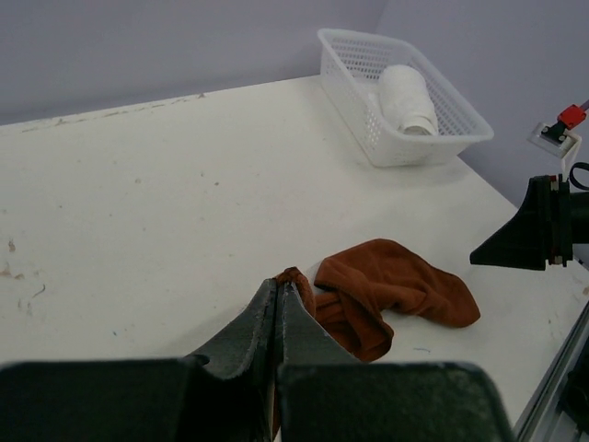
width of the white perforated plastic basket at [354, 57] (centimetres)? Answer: 36.6
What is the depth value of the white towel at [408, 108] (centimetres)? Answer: 65.7
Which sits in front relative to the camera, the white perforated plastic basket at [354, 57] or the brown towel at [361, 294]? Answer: brown towel
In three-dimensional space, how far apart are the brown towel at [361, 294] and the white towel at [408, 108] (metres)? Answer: 0.395
